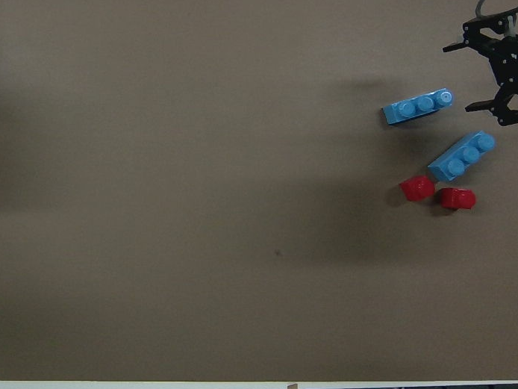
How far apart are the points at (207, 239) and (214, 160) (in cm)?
12.9
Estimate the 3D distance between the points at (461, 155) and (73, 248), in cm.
63.8
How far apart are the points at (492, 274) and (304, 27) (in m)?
0.509
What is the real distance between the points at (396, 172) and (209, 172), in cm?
31.1
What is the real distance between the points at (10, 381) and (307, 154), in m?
0.602
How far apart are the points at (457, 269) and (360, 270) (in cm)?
15.9
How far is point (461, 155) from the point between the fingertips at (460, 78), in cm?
15.0
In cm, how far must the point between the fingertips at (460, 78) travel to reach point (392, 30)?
18.5
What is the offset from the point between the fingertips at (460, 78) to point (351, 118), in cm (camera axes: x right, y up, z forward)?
-10.8, -5.5, 14.0
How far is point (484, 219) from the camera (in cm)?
84.2
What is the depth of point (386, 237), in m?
0.840
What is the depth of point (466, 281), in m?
0.829
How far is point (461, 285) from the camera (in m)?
0.825
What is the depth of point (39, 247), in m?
0.839
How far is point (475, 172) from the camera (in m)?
0.841
